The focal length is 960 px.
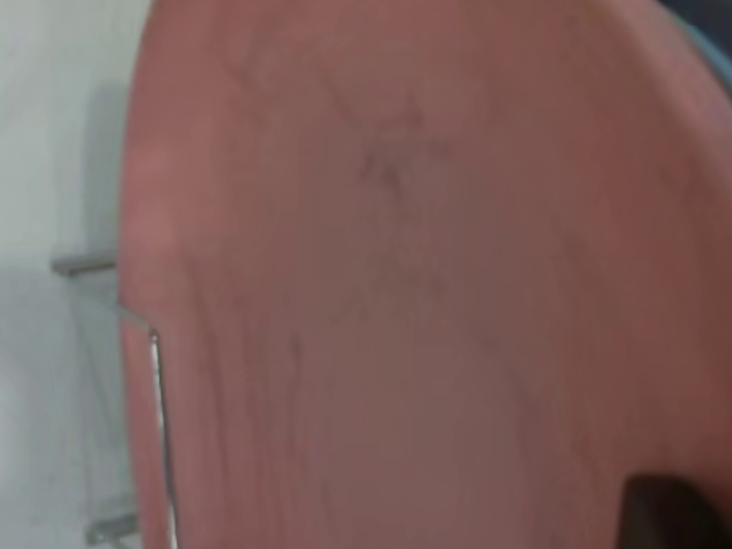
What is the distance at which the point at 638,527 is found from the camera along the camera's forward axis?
0.389ft

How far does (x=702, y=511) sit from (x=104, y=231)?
23.5 cm

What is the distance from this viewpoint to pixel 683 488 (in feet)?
0.392

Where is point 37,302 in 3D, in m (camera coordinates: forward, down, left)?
(0.300, 0.009, 0.103)

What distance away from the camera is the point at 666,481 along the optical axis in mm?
123

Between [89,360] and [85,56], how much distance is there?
0.097 meters

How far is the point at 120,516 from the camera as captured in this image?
1.018 feet

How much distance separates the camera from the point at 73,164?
30.5 cm

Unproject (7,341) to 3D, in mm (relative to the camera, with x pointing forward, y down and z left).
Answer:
(296, 21, 111)

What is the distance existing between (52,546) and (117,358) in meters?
0.063

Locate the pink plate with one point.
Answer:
(439,317)

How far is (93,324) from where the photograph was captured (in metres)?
0.307

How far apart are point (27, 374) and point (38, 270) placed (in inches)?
1.30

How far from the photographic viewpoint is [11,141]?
0.297 m

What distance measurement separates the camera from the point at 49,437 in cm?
30.1

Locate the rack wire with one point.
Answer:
[164,445]
